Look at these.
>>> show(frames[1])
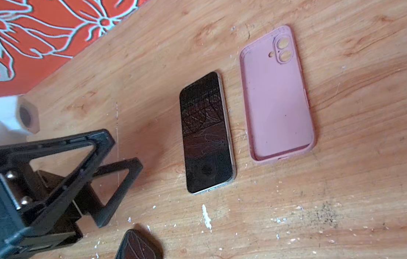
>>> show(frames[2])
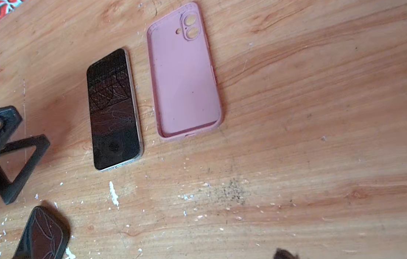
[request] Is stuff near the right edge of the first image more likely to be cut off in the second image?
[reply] no
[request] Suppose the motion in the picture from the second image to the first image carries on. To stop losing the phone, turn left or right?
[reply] right
